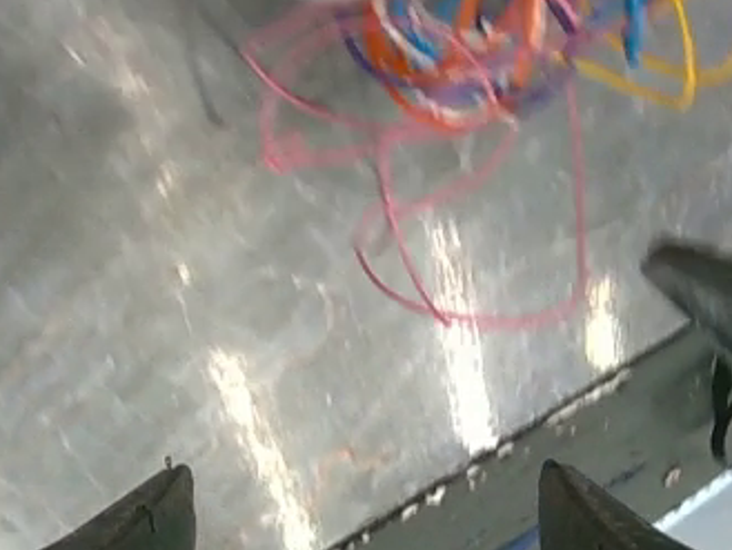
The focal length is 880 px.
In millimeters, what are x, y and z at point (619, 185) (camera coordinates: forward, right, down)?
(288, 83, -29)

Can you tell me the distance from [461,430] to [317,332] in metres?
0.082

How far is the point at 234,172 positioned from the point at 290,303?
42 millimetres

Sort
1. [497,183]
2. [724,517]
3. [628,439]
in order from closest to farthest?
[497,183]
[628,439]
[724,517]

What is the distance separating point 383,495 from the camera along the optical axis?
0.959 feet

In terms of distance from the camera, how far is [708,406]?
38.6cm

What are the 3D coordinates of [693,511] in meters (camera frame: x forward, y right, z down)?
(0.431, 0.167, 0.120)

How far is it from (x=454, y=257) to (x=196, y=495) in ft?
0.336

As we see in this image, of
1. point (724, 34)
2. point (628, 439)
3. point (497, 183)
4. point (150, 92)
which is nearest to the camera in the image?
point (150, 92)

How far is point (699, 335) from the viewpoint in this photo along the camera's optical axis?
0.359 meters

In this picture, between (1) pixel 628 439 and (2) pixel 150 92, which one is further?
(1) pixel 628 439

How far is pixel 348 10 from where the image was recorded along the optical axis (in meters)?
0.206

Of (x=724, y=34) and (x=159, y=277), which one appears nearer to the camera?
(x=159, y=277)

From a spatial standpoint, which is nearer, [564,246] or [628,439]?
[564,246]

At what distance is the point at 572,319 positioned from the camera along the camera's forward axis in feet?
1.006

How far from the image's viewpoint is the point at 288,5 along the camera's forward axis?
0.198m

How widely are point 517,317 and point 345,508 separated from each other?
0.280ft

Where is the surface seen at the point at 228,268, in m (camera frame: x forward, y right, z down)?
(0.219, -0.034, -0.001)

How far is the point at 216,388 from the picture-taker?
233 millimetres

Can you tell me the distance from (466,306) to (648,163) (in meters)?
0.079

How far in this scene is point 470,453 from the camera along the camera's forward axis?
0.309m

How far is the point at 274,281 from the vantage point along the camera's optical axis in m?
0.228

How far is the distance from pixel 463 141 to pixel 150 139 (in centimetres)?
8.9
